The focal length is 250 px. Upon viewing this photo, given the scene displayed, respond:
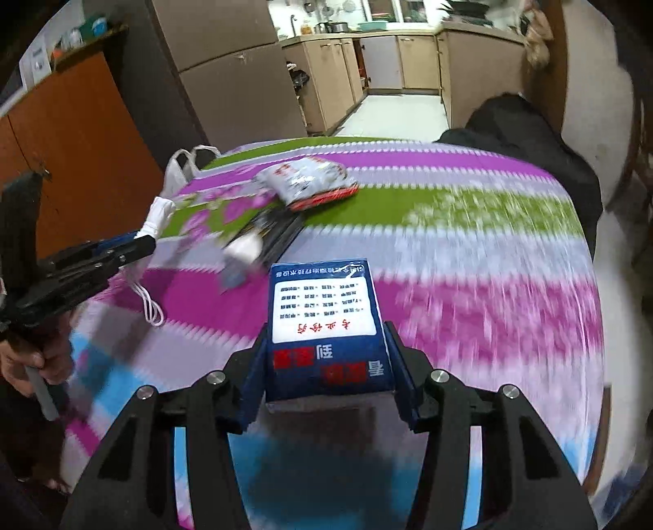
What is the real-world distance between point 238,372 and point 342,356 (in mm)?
40

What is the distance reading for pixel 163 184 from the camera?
82.6cm

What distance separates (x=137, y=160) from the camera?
67.8 cm

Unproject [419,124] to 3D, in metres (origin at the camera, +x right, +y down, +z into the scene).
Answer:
(0.705, -1.123, 1.618)

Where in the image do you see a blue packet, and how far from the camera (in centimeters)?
[325,322], 10.0 centimeters

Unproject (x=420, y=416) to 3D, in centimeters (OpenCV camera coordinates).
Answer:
(2.7, 4.4, 6.1)

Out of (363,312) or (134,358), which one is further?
(134,358)

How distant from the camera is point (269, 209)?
0.23 m

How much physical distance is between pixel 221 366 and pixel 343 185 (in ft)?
0.62

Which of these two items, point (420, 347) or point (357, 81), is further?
point (357, 81)

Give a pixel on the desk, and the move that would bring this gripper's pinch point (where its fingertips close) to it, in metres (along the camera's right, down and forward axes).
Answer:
(469, 261), offset (0.105, -0.042, 0.038)

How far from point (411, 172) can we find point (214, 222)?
0.24m

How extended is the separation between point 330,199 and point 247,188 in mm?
142

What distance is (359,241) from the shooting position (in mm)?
204

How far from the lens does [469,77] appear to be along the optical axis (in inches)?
34.82

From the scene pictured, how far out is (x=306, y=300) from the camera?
107 millimetres

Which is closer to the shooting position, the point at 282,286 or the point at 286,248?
the point at 282,286

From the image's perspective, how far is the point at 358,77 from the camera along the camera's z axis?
1952mm

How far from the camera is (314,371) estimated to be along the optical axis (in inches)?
3.52
